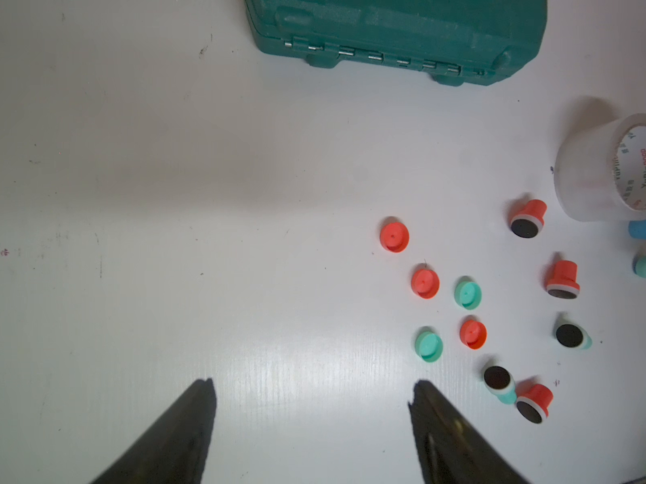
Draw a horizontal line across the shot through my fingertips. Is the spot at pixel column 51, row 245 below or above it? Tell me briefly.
In the shot, the spot at pixel column 51, row 245 is above the fingertips.
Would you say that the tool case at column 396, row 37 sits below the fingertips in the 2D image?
No.
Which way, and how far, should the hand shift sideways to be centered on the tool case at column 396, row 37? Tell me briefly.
About 62 mm right.
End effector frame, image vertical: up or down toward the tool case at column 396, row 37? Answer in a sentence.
It's up.
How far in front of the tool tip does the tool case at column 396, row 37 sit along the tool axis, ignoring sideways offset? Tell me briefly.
182 mm from the fingertips.
